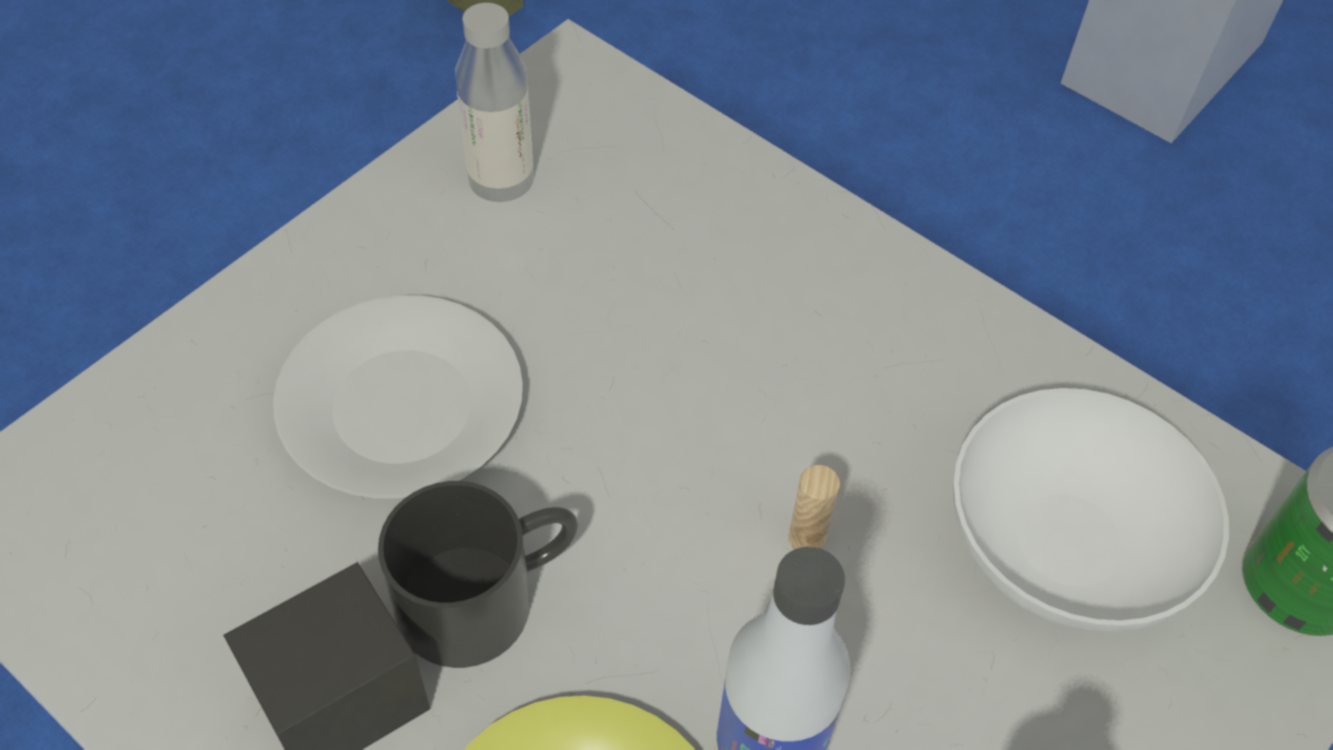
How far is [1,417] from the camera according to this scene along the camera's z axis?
184.2 centimetres

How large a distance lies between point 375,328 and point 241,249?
45.27 inches

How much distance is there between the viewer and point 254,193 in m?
2.081

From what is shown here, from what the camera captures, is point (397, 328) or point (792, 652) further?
point (397, 328)

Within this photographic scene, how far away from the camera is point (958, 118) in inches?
87.20

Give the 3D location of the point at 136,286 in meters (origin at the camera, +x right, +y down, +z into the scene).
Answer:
(-0.744, -0.124, 1.974)

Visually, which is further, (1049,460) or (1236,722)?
(1049,460)

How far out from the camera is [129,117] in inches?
85.22

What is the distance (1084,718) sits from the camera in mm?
821

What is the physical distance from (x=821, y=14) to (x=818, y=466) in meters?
1.659

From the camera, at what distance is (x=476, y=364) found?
944 millimetres

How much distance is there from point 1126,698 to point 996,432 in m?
0.178

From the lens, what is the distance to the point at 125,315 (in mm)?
1944

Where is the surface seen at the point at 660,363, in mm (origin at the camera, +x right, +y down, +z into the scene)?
(-4, -8, 961)

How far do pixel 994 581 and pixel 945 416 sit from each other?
151 mm

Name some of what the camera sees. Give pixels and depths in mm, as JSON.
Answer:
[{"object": "mug", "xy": [460, 564], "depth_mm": 863}, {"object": "bottle", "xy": [494, 107], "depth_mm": 963}]

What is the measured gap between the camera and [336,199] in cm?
103.8

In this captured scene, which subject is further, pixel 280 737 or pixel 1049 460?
pixel 1049 460
